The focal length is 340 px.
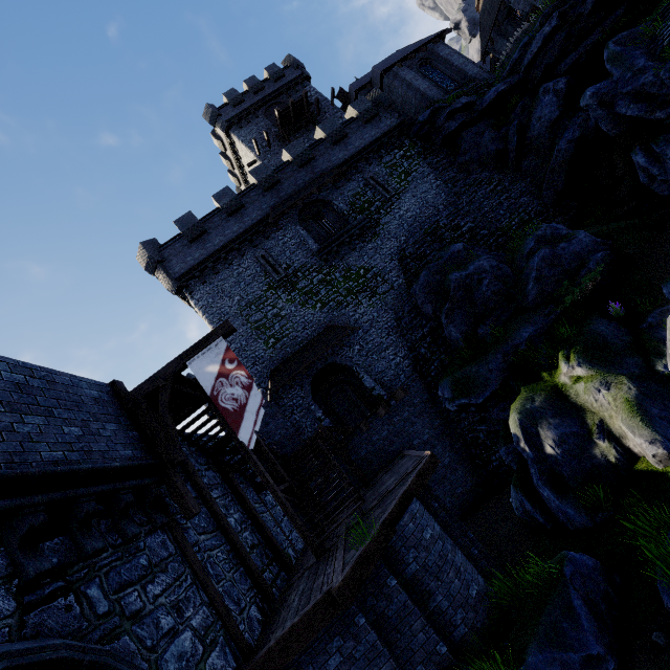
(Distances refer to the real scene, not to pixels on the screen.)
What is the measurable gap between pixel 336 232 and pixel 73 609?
2086 centimetres

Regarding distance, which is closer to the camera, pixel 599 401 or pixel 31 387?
pixel 31 387

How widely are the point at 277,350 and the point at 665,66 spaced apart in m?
20.2

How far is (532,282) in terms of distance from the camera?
14641mm

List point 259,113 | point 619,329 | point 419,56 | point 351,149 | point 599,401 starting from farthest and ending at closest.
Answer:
point 259,113 > point 419,56 > point 351,149 > point 619,329 > point 599,401

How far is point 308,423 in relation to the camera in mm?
18109

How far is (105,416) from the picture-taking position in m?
7.52

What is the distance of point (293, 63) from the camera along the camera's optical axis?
112 feet

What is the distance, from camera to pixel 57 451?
5586mm

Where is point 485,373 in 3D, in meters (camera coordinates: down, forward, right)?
(1.54, 13.48, 6.04)

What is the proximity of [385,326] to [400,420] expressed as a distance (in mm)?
5412

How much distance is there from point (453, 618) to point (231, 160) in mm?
41725

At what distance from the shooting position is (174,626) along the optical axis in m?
5.84

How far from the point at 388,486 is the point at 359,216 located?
1693 cm

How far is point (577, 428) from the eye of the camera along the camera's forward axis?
393 inches

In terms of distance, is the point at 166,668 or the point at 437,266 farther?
the point at 437,266

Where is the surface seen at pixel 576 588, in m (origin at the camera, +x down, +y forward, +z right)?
(4.84, 6.39, 4.60)

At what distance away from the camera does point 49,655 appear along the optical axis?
3.78m

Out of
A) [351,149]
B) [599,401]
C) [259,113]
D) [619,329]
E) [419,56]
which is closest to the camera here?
[599,401]

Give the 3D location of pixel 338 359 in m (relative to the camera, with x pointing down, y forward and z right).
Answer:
(1.40, 19.03, 0.21)

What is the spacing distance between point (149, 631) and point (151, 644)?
180 mm

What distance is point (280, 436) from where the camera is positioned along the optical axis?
704 inches

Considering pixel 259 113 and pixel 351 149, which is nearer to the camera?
pixel 351 149
